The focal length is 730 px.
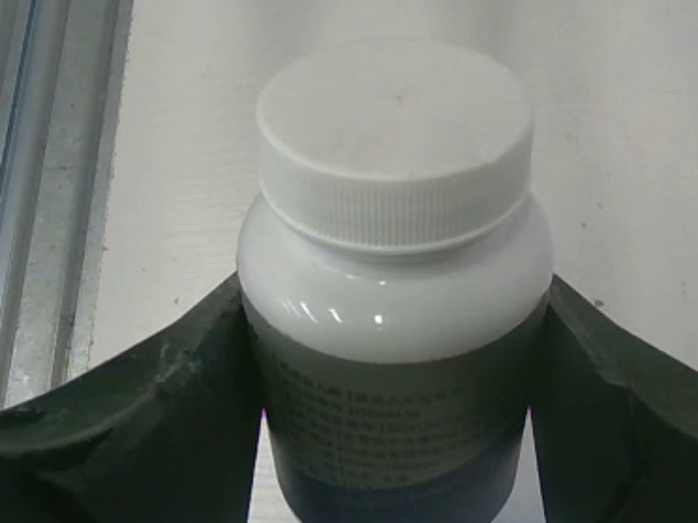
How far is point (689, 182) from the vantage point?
313 millimetres

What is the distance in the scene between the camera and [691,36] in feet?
1.077

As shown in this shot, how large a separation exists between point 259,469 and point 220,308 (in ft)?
0.717

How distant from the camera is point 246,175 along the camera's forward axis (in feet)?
1.165

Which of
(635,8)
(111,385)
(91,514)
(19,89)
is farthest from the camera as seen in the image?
(19,89)

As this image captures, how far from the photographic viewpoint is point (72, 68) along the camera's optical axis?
15.57 inches

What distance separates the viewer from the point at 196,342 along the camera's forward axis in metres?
0.104

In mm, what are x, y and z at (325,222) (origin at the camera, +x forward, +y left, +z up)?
(95, 3, 5)

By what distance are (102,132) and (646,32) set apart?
27.7cm

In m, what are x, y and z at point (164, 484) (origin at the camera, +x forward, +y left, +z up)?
(0.084, 0.020, -0.024)

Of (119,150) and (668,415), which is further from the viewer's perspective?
(119,150)

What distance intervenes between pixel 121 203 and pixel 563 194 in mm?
212

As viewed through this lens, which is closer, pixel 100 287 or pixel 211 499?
pixel 211 499

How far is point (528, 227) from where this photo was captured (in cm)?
10.6

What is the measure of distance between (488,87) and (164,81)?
306 millimetres

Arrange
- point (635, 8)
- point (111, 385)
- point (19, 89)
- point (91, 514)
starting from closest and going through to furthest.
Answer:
point (91, 514) → point (111, 385) → point (635, 8) → point (19, 89)

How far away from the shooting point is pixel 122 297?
0.353m

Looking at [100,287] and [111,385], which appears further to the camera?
[100,287]

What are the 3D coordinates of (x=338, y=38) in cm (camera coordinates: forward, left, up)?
(36.3, 0.5, 11.3)

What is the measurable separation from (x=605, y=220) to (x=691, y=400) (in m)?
0.250

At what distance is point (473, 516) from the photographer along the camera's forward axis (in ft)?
0.437

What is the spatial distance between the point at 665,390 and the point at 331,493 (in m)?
0.062

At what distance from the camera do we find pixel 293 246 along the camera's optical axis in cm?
10.3
